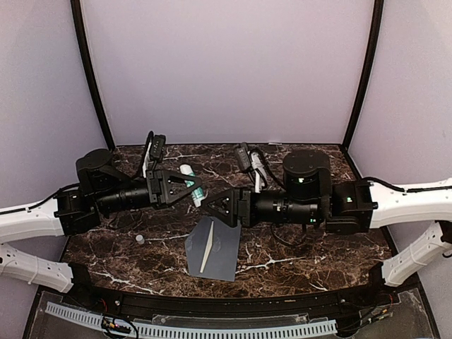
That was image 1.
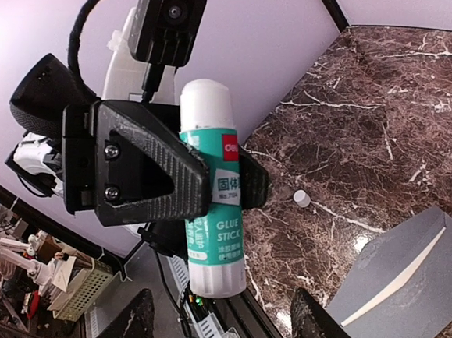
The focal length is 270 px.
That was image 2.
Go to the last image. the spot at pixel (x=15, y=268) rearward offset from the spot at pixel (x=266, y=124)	145.1 cm
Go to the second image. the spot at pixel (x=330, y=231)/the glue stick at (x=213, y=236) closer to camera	the glue stick at (x=213, y=236)
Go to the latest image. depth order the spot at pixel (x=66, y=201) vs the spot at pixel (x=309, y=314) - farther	the spot at pixel (x=66, y=201)
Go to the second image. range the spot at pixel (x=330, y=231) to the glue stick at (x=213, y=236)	34.8 cm
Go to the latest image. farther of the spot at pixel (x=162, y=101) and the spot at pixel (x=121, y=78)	the spot at pixel (x=162, y=101)
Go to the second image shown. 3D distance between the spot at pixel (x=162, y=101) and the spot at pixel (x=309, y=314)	15.7 cm
